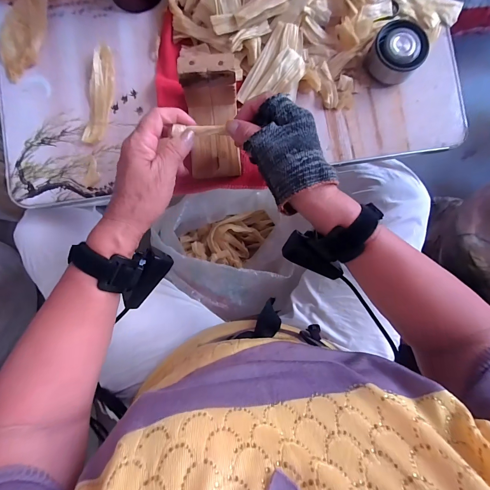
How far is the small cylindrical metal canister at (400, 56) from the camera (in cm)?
34.9
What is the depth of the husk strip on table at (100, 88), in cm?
36.7
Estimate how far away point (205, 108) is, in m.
0.29
